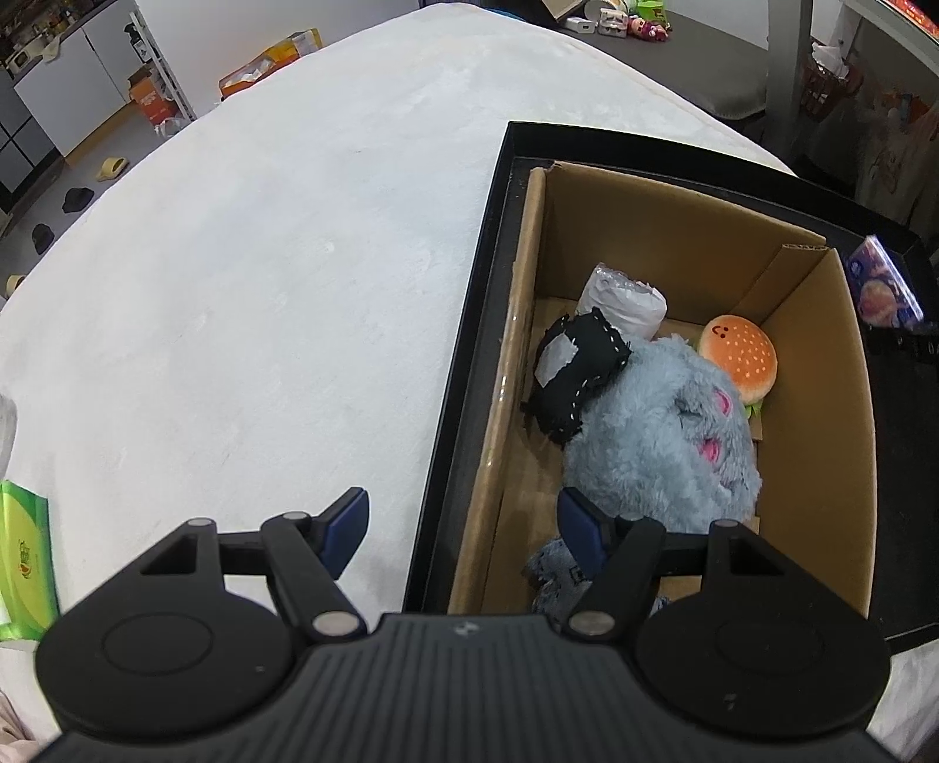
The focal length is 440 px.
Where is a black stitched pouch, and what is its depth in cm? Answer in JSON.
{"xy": [578, 378], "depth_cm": 18.2}
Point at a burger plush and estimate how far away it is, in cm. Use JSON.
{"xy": [740, 355], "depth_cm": 18.6}
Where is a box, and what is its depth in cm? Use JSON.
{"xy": [822, 441], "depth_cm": 14.5}
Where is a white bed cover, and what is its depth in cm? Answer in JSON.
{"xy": [264, 264], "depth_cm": 29.3}
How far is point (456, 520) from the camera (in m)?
0.209
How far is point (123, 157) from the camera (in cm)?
120.6
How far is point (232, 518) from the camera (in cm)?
21.9
